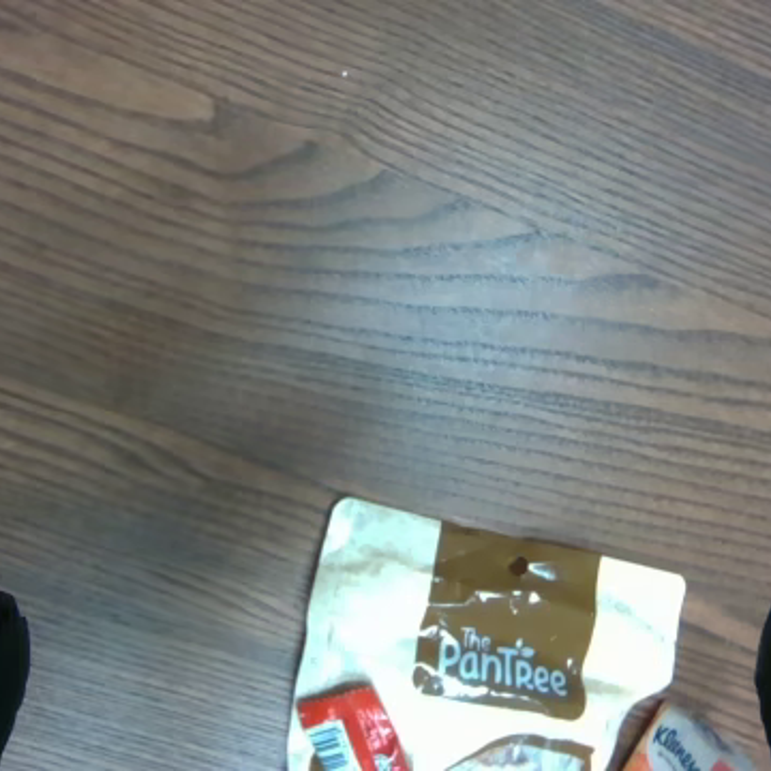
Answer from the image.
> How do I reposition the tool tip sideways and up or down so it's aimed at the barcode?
2.0 cm left and 16.5 cm down to line up with the barcode.
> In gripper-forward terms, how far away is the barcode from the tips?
10.7 cm ahead.
